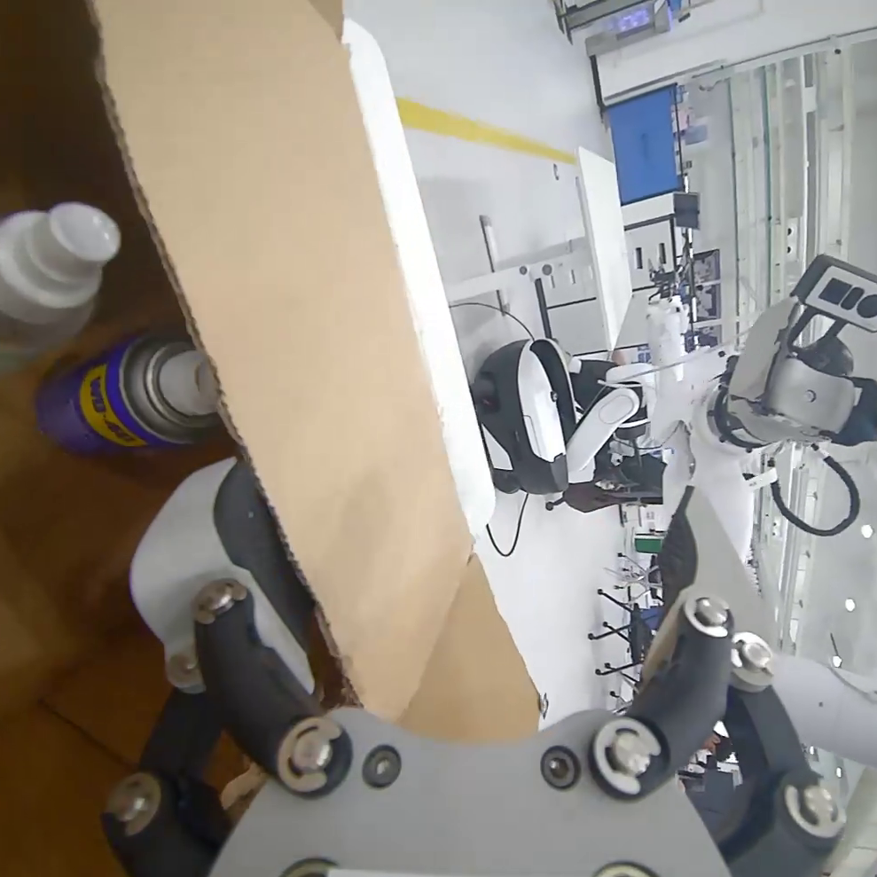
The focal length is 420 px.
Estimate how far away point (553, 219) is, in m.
3.223
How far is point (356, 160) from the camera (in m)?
0.151
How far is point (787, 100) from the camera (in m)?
5.481
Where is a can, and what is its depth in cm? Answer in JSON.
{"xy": [109, 404], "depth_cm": 15.2}
